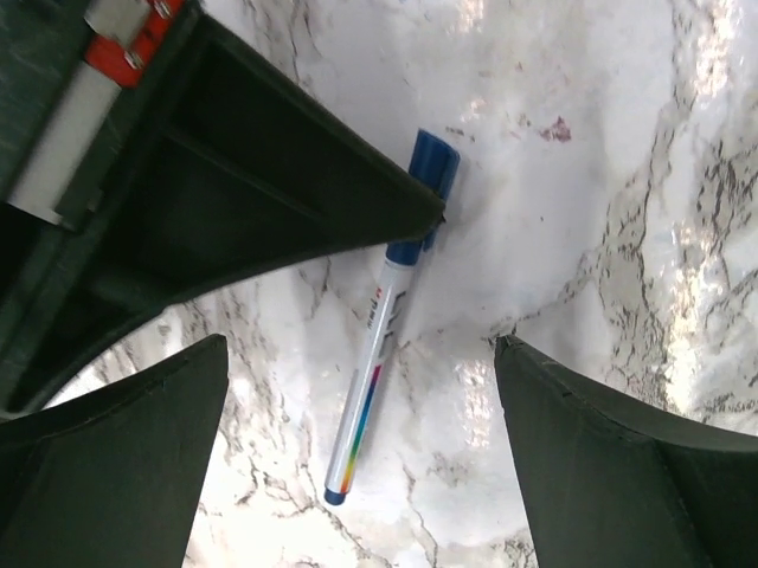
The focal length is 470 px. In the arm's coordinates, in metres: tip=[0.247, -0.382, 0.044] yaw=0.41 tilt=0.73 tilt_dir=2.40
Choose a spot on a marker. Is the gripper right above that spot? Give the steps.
Marker: pixel (373, 378)
Going straight down, the gripper lands at: (387, 326)
Gap right in the image ≈ -0.006 m
Gap up in the image ≈ -0.022 m
Image right, in the arm's axes = (cos(yaw), sin(yaw)) = (cos(0.41), sin(0.41)) = (0.917, 0.399)
Image up, in the arm's axes = (-sin(yaw), cos(yaw)) = (-0.399, 0.917)
Move = gap right × image right + gap up × image up = -0.006 × (0.917, 0.399) + (-0.022) × (-0.399, 0.917) = (0.003, -0.023) m
Target = tip + move = (0.247, -0.382) + (0.003, -0.023) = (0.250, -0.405) m
Distance to move = √(0.003² + (-0.023)²) = 0.023 m
Lined up (within 0.02 m)? 0.023 ≥ 0.02, so no
